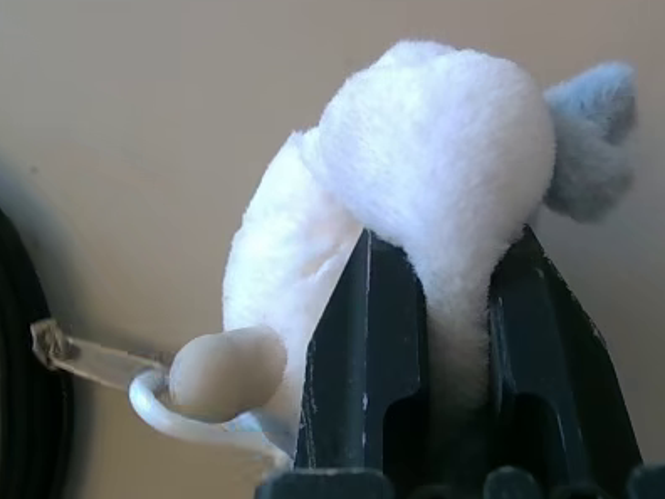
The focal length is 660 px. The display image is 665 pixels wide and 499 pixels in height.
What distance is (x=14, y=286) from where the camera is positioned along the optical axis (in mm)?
162

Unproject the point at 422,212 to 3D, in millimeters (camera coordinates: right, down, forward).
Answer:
(14, -6, 103)

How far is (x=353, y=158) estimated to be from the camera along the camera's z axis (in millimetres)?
112

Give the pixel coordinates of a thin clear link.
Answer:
(86, 353)

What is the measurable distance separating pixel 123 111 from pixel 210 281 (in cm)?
5.3

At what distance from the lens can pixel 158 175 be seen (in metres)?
0.18

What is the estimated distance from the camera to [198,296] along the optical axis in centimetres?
17.1

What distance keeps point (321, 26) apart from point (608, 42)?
0.08 metres

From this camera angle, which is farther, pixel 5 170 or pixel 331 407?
pixel 5 170

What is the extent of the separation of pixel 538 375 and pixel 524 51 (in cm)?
11.9

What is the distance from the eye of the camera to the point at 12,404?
6.14 inches

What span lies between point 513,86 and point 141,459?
123 millimetres

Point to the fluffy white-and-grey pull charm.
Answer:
(422,167)

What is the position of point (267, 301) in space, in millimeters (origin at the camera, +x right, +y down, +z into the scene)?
(-11, 9, 120)

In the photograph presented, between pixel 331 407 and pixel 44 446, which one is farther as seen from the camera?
pixel 44 446

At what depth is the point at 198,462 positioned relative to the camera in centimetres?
16.5

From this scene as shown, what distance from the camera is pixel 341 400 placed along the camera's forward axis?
0.09 meters

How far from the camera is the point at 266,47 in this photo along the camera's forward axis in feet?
0.59

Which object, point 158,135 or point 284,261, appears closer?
point 284,261
